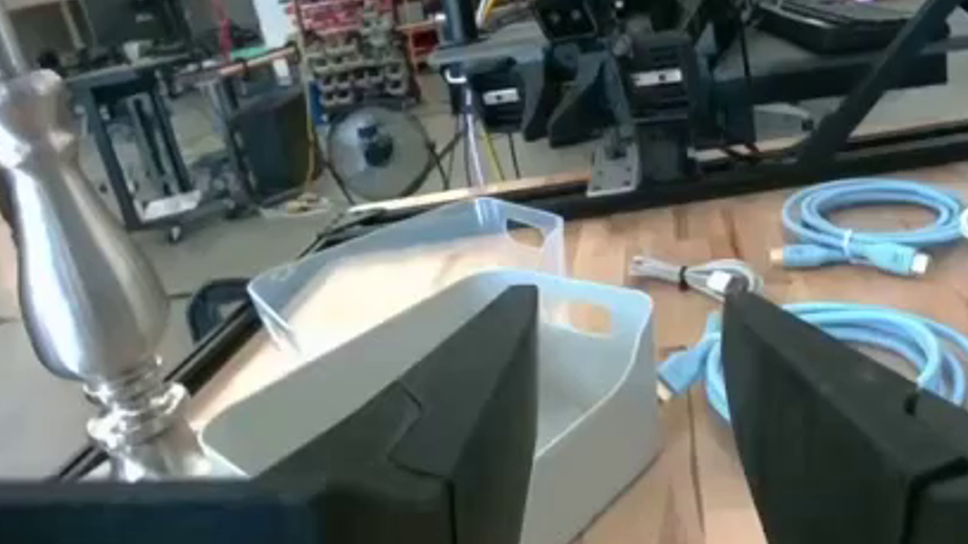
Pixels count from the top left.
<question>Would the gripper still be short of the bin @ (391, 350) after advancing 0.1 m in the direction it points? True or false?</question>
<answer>True</answer>
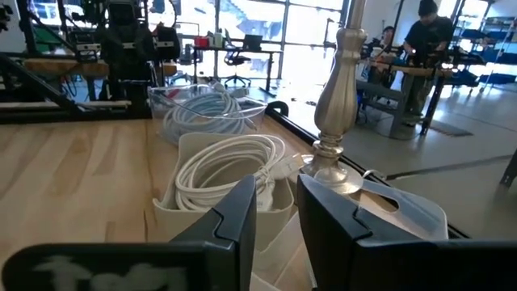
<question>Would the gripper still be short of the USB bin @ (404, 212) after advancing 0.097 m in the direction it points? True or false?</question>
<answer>True</answer>
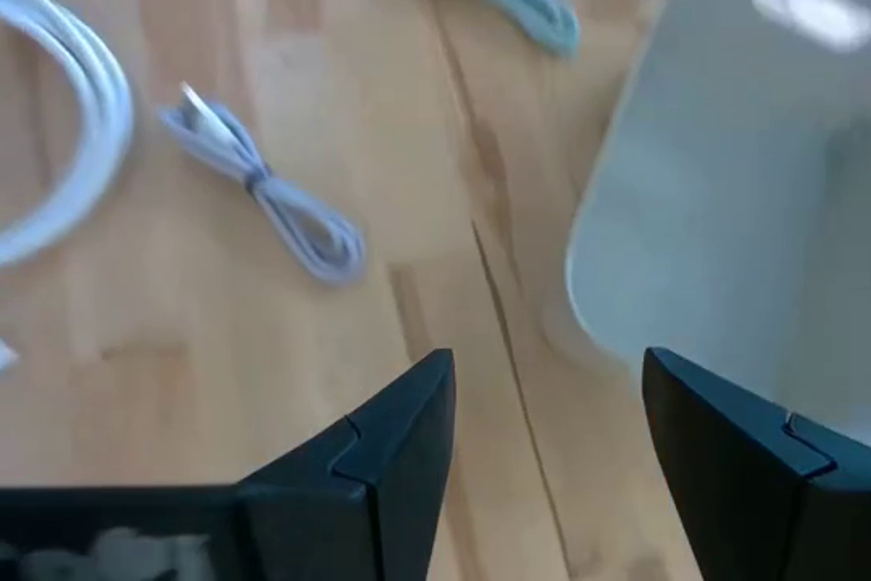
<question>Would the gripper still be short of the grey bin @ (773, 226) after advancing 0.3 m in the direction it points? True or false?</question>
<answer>False</answer>
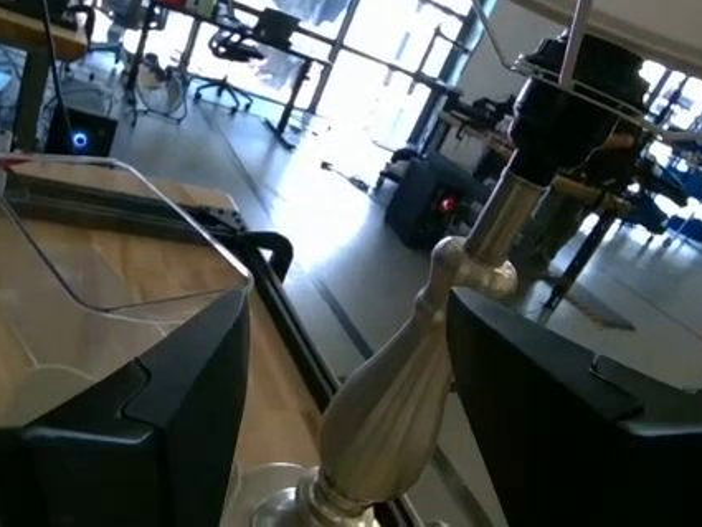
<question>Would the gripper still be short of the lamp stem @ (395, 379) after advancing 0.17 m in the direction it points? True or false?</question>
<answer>False</answer>
